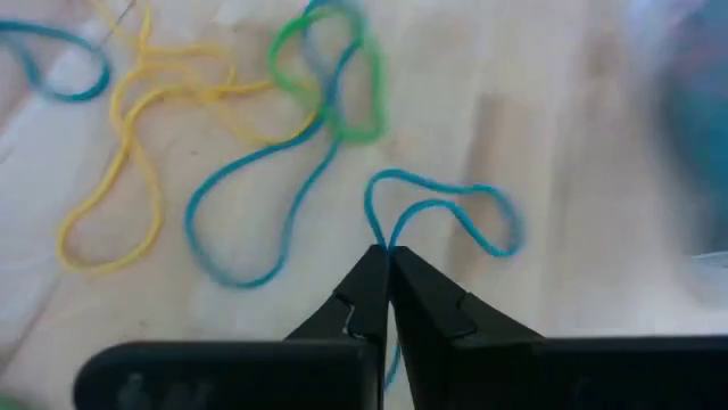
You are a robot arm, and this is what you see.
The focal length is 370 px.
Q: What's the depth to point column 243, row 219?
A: About 143 mm.
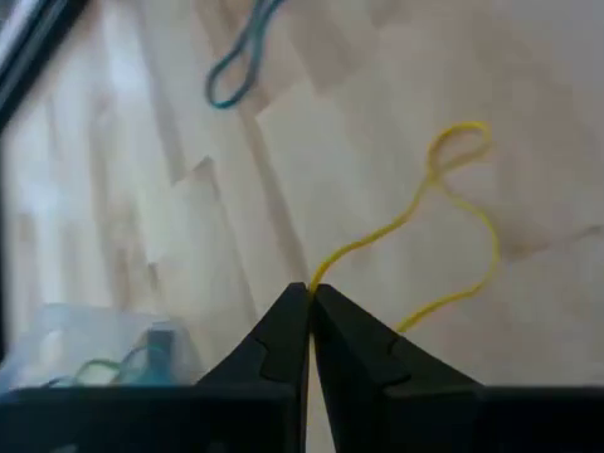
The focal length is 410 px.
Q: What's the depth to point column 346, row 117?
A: About 218 mm.
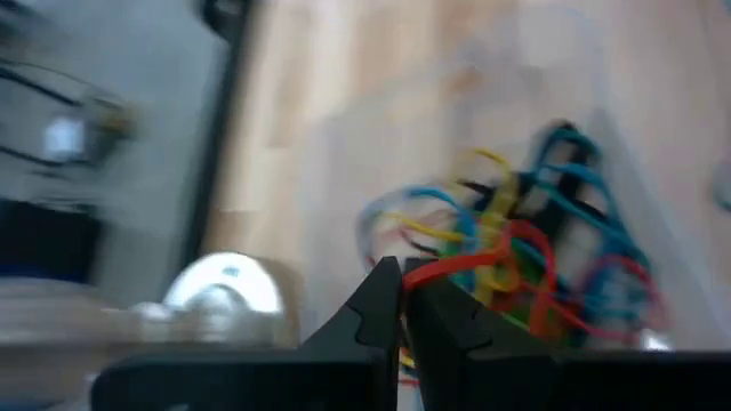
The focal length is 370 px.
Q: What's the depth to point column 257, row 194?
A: About 317 mm.
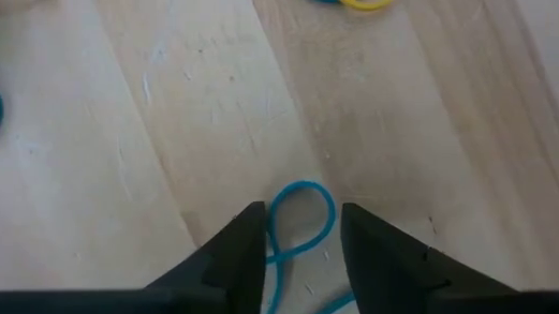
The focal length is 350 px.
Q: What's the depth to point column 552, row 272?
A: About 113 mm.
